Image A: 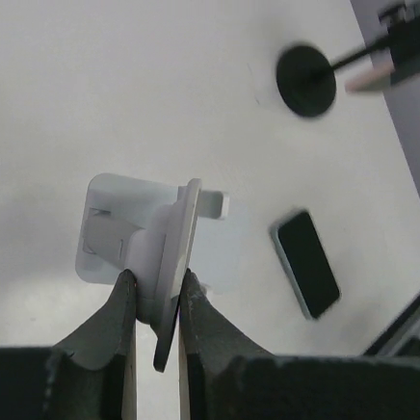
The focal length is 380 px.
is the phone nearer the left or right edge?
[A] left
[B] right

[B] right

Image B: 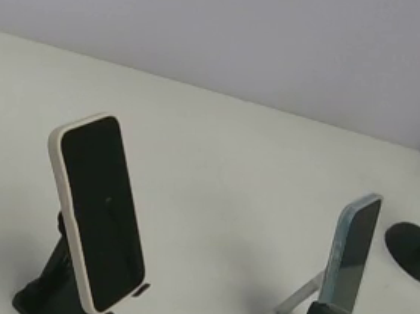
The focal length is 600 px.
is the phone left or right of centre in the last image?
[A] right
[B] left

[B] left

